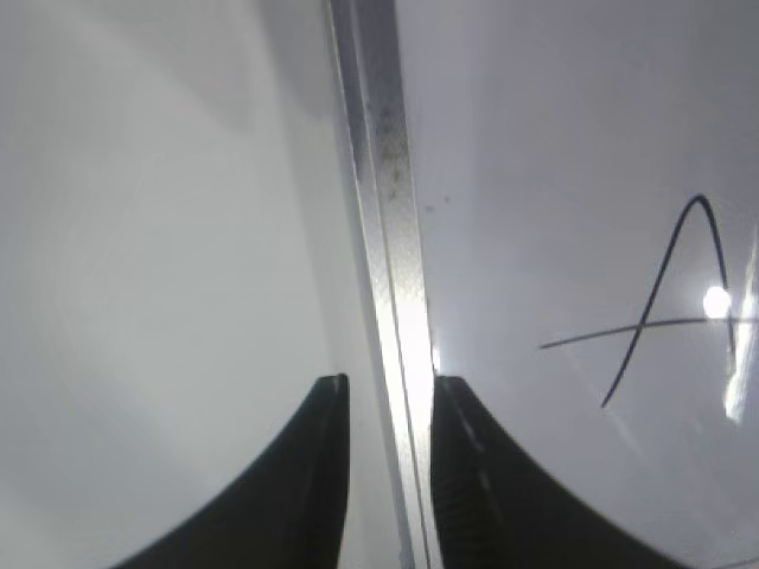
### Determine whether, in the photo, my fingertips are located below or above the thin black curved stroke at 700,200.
below

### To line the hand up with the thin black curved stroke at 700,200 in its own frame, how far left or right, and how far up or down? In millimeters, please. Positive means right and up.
101, 27

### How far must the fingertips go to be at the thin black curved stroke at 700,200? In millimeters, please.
137

